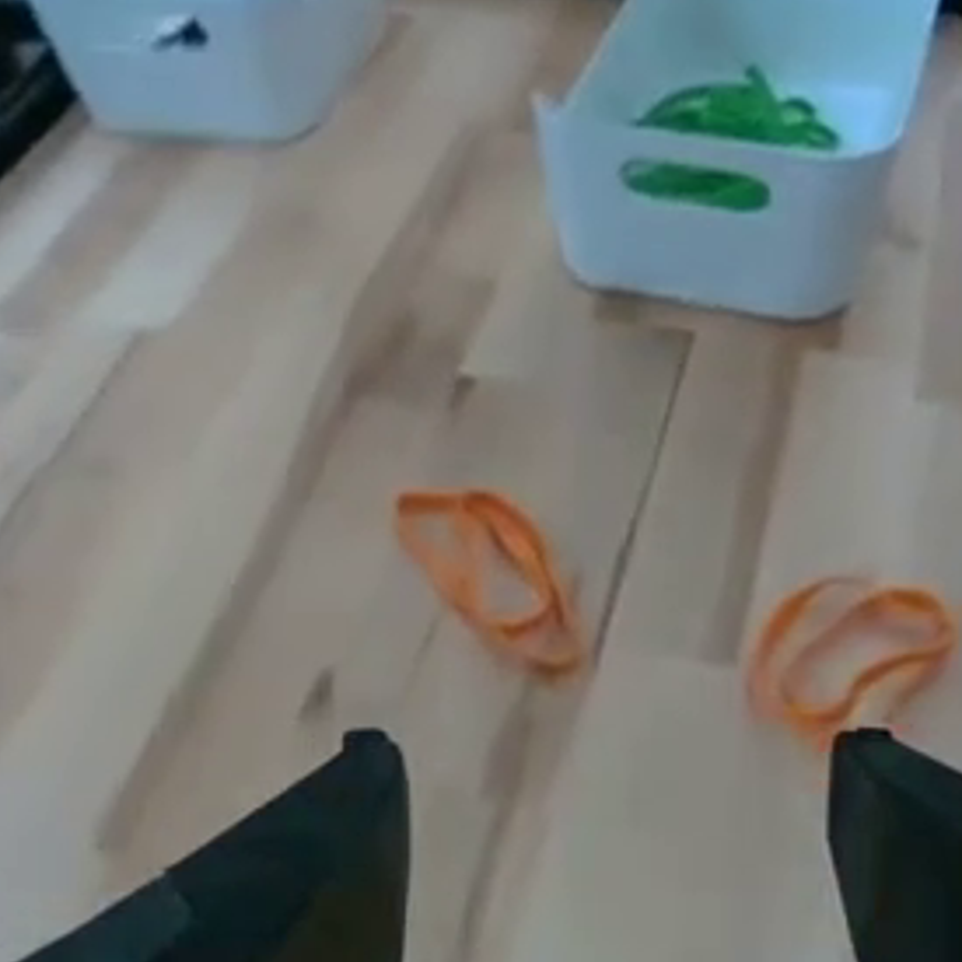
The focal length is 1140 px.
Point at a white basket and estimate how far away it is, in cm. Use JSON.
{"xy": [211, 33], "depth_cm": 52.1}
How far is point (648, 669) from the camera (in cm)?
36.6
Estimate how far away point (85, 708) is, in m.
0.371
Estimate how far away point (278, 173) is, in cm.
55.2
